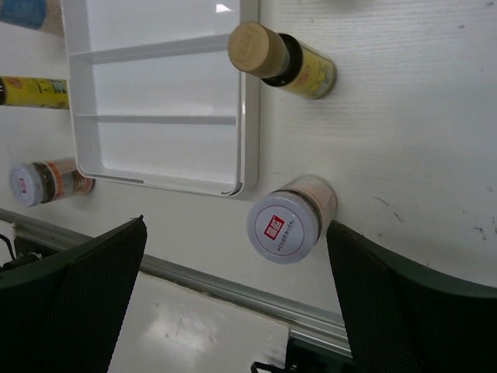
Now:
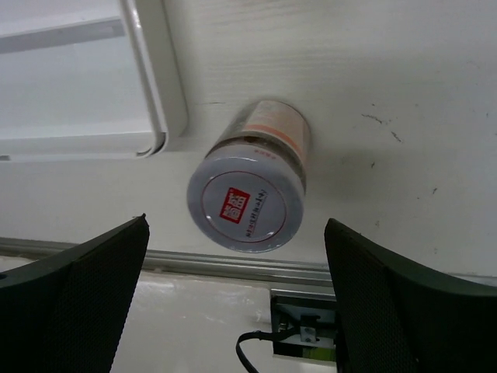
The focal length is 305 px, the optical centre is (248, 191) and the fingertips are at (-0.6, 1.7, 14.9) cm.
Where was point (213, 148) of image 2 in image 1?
[269, 193]
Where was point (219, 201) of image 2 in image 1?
[265, 223]
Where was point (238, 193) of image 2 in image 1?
[278, 220]
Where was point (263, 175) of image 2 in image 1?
[295, 211]
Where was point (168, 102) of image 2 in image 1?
[249, 165]
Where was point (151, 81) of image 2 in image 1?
[242, 149]
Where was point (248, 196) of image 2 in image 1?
[283, 223]
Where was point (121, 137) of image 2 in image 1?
[213, 183]
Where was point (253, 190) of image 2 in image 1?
[287, 219]
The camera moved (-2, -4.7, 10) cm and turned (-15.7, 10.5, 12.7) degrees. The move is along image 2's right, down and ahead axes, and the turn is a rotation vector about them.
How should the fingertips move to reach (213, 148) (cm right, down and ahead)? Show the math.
Match in image 1: (269, 193)
Lens distortion: small
With the camera's turn undone = (269, 193) rotated by (15.7, -10.5, -12.7) degrees = (203, 109)
Shift in y = 109 − 148 = -39 px
Pixels from centre = 109 − 191 = -82 px
Depth = (focal length × move down − pixels from centre × move ahead) / shift = (305 × (-4.7) − (-82) × 10) / (-39) = (-1433.5 − (-820)) / (-39) = -613.5 / (-39) = 15.7 cm
Right of the camera = (x − centre x) × depth / focal length = (213 − 248) × 15.7 / 305 = -1.8 cm
Down from the camera = (y − centre y) × depth / focal length = (148 − 191) × 15.7 / 305 = -2.2 cm
Offset = (right, down, depth) − fingertips = (-1.8, -2.2, 15.7) − (-0.6, 1.7, 14.9) = (-1.2, -3.9, 0.8) cm
Between the fingers? no
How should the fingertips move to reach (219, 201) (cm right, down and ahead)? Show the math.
Match in image 1: (265, 223)
Lens distortion: small
With the camera's turn undone = (265, 223) rotated by (15.7, -10.5, -12.7) degrees = (206, 141)
Shift in y = 141 − 201 = -60 px
Pixels from centre = 141 − 191 = -50 px
Depth = (focal length × move down − pixels from centre × move ahead) / shift = (305 × (-4.7) − (-50) × 10) / (-60) = (-1433.5 − (-500)) / (-60) = -933.5 / (-60) = 15.6 cm
Right of the camera = (x − centre x) × depth / focal length = (219 − 248) × 15.6 / 305 = -1.5 cm
Down from the camera = (y − centre y) × depth / focal length = (201 − 191) × 15.6 / 305 = 0.5 cm
Offset = (right, down, depth) − fingertips = (-1.5, 0.5, 15.6) − (-0.6, 1.7, 14.9) = (-0.9, -1.2, 0.7) cm
Between the fingers? maybe
